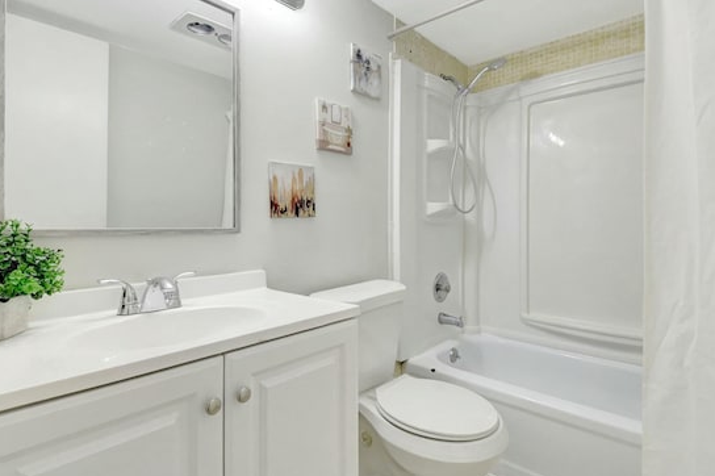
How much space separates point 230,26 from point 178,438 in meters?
1.27

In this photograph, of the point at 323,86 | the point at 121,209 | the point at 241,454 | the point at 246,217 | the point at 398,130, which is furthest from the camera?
the point at 398,130

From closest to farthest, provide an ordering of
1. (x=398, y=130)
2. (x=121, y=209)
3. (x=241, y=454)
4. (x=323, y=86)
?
(x=241, y=454) → (x=121, y=209) → (x=323, y=86) → (x=398, y=130)

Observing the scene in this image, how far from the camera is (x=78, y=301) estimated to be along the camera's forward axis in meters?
1.02

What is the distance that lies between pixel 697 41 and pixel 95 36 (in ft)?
4.83

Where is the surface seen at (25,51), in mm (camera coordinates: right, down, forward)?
(-818, -459, 965)

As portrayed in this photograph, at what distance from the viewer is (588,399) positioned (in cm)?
205

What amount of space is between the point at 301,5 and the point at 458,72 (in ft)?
4.53

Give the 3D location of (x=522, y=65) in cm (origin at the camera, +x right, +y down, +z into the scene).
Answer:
(106, -110, 237)

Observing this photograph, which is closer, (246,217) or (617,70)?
(246,217)

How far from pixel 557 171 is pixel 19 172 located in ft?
7.96

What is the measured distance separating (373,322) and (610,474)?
3.58 feet

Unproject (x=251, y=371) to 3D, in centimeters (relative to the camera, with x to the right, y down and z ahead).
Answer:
(-24, 30, 85)

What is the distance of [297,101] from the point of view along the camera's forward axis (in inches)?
60.8

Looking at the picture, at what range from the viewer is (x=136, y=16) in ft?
3.79

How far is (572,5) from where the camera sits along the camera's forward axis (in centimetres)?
187

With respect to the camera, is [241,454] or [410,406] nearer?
[241,454]

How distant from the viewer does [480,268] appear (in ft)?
8.48

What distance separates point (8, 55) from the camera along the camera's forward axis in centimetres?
94

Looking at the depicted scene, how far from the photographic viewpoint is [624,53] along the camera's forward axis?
1991mm

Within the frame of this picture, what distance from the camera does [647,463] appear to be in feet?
2.84

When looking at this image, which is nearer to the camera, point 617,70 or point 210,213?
point 210,213

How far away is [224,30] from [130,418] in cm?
122
